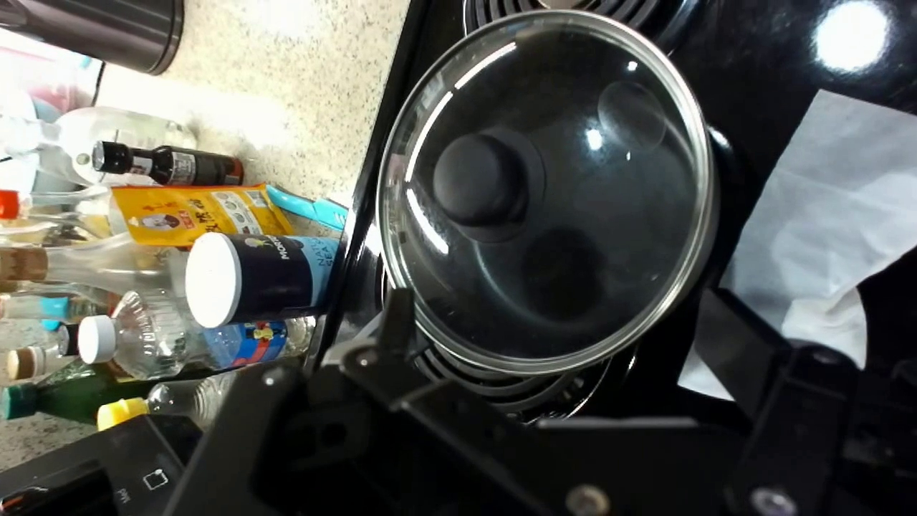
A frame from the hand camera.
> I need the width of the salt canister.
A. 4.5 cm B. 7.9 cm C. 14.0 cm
B. 7.9 cm
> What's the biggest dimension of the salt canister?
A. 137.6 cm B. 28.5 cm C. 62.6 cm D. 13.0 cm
D. 13.0 cm
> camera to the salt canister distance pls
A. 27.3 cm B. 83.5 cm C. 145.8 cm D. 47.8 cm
D. 47.8 cm
